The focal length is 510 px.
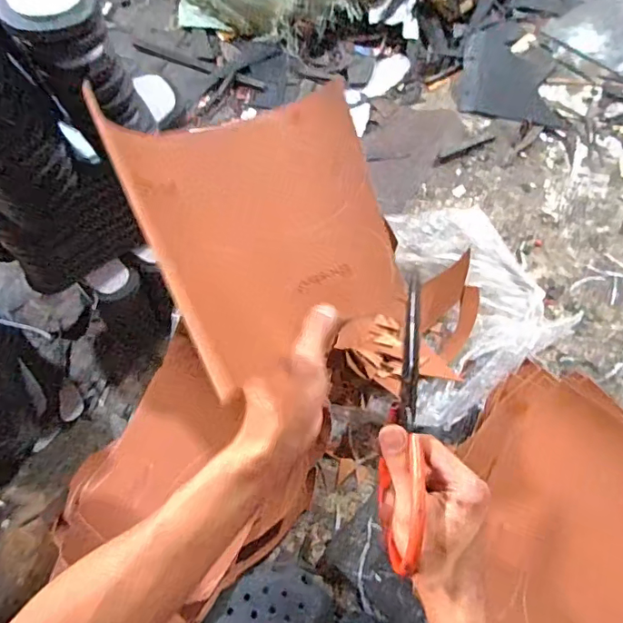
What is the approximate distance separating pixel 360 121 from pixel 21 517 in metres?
0.78

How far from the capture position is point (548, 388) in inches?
21.59

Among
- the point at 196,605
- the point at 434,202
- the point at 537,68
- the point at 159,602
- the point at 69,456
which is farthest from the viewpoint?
the point at 537,68

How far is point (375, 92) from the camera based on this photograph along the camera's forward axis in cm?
91.4

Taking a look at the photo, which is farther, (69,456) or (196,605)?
(69,456)

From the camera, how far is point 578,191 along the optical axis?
2.552ft

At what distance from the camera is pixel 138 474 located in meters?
0.58

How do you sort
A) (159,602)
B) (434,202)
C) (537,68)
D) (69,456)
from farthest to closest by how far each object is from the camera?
(537,68) → (434,202) → (69,456) → (159,602)

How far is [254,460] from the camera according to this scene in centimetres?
34.6

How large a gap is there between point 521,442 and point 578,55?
2.348 feet

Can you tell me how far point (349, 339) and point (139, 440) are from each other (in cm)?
28.6

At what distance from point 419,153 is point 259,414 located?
599mm

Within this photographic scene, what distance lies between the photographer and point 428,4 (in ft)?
3.09

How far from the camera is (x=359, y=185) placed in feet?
1.36

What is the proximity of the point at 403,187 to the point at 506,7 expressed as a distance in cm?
43.1

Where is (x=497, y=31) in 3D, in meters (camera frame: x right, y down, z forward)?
(0.326, -0.491, 0.888)

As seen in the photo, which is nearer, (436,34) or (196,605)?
(196,605)

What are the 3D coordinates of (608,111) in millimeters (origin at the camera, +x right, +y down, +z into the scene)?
(484, -327, 827)

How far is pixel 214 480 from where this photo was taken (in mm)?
345

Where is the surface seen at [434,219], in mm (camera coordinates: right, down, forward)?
(169, -126, 694)

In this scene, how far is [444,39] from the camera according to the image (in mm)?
911

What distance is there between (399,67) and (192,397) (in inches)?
27.53
